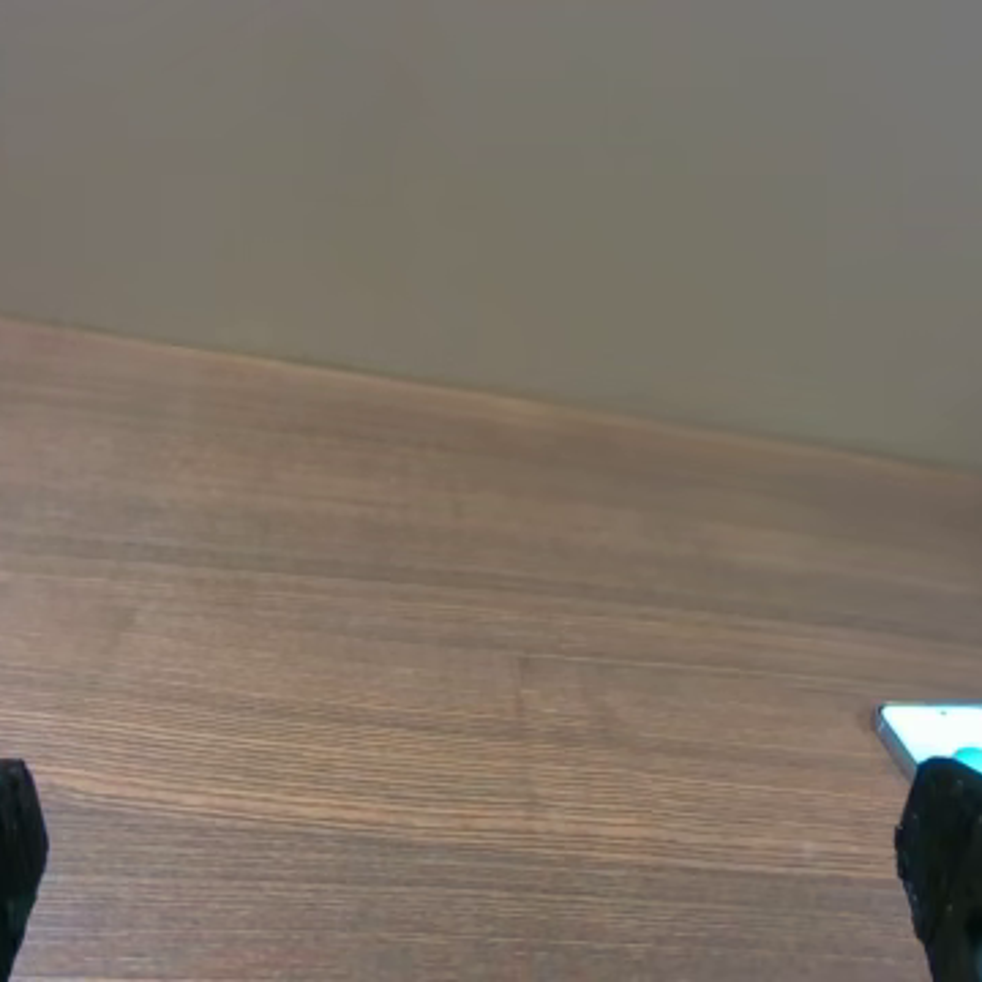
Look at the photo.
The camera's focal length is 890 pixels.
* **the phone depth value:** 391 mm.
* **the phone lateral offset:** Right: 213 mm.
